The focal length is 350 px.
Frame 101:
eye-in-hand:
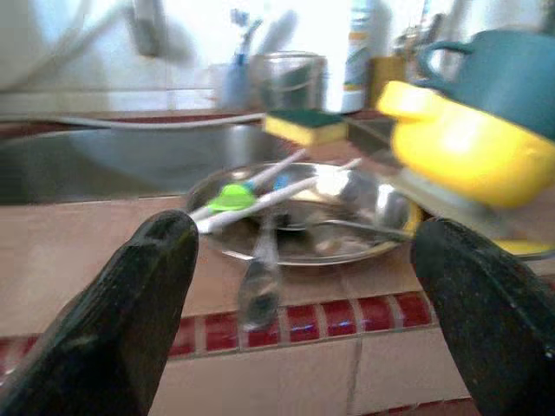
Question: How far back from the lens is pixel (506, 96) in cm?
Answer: Looks like 21.2 centimetres.

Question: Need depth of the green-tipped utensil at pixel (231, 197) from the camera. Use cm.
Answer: The green-tipped utensil at pixel (231, 197) sits about 20.5 centimetres away.

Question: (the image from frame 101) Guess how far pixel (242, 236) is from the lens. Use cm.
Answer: Somewhere near 20.2 centimetres.

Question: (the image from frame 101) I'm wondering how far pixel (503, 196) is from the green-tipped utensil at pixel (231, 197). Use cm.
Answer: Estimated: 16.8 centimetres.

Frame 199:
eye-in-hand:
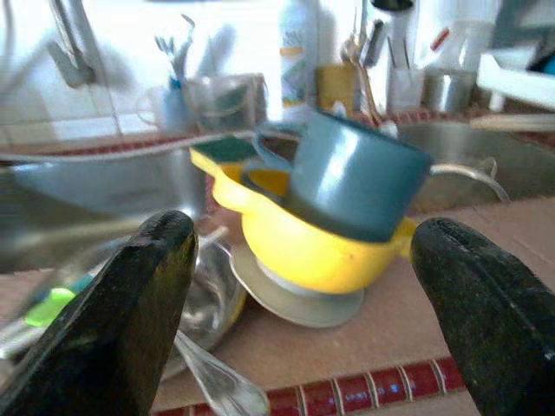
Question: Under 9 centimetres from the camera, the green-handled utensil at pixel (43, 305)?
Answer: no

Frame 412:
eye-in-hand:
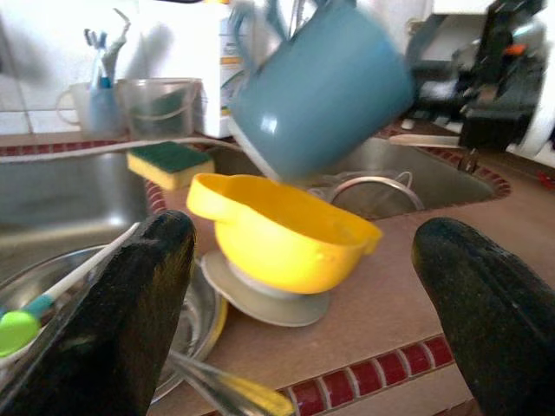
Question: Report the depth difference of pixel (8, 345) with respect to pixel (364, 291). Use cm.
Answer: My estimate is -10.3 centimetres.

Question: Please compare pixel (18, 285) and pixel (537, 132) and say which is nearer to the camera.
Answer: Pixel (537, 132) is closest.

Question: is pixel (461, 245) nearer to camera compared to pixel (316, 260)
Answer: yes

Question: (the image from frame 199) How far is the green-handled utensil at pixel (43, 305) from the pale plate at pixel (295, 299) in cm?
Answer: That's roughly 14.8 centimetres.

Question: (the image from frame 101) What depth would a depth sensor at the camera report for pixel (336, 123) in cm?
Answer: The camera is 44.5 centimetres from pixel (336, 123).

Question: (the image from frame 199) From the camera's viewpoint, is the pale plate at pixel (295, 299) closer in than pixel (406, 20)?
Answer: yes

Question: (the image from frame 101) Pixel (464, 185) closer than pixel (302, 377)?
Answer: no

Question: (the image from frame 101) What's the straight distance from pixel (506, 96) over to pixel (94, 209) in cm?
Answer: Looks like 29.2 centimetres.

